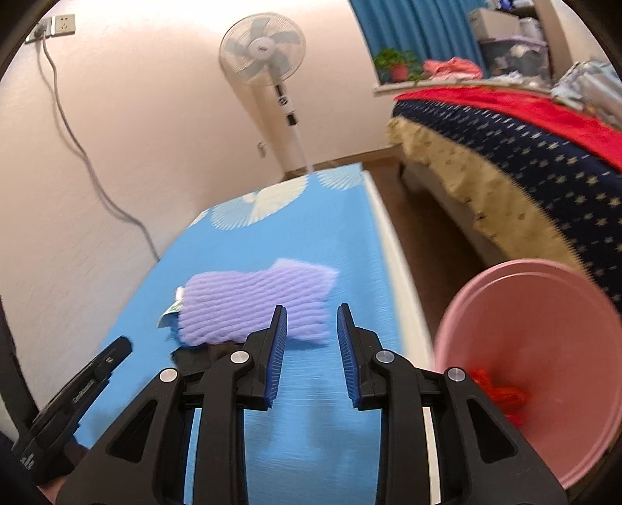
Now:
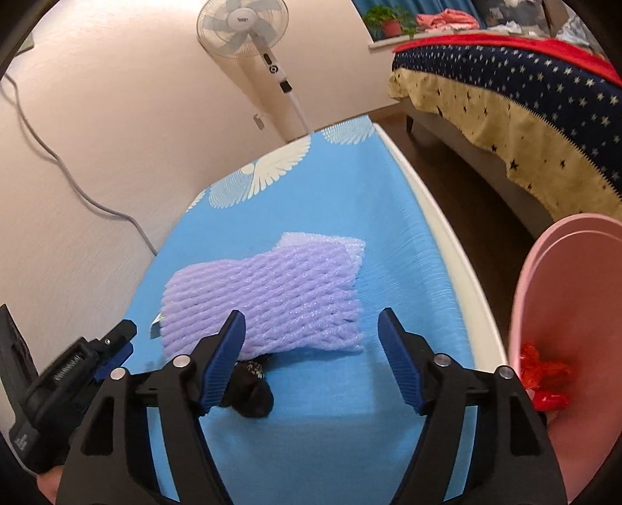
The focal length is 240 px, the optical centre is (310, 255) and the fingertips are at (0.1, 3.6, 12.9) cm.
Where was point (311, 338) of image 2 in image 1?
[292, 330]
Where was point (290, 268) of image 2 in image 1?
[282, 283]
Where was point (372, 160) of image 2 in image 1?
[354, 206]
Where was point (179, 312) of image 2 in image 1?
[196, 304]
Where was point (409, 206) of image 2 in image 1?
[373, 248]
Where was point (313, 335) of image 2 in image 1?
[294, 328]
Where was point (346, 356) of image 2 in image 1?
[316, 347]
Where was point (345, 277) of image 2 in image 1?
[320, 292]
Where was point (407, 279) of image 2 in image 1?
[365, 297]
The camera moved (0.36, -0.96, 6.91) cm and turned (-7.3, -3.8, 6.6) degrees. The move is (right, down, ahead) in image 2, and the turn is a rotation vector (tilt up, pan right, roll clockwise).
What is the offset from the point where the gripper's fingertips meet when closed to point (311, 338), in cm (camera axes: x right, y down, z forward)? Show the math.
In image 1: (292, 330)
Lens distortion: small
Corrected for the turn = (292, 330) rotated by (7.3, 3.8, -6.6) degrees = (315, 298)
Shift in y = 298 − 338 = -40 px
Pixels from centre = 298 − 255 = 43 px
Depth = (focal length × move down − pixels from centre × move ahead) ÷ shift = (240 × (-0.96) − 43 × 6.91) ÷ (-40) = (-230.4 − 297.13) ÷ (-40) = -527.53 ÷ (-40) = 13.2 cm
Right of the camera ≈ 0.0 cm
Down from the camera ≈ 4.8 cm
From the fingertips = (right, down, depth) − fingertips = (0.0, 4.8, 13.2) − (0.1, 3.6, 12.9) = (-0.1, 1.2, 0.3) cm
Between the fingers? maybe
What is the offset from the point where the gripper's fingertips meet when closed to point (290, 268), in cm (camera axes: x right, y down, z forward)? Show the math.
In image 1: (282, 283)
Lens distortion: too large to triangulate
Estimated depth ≈ 16.4 cm
Right of the camera = (x − centre x) × depth ÷ focal length = (290 − 310) × 16.4 ÷ 240 = -1.4 cm
Down from the camera = (y − centre y) × depth ÷ focal length = (268 − 255) × 16.4 ÷ 240 = 0.9 cm
From the fingertips = (right, down, depth) − fingertips = (-1.4, 0.9, 16.4) − (0.1, 3.6, 12.9) = (-1.5, -2.7, 3.5) cm
Between the fingers? no
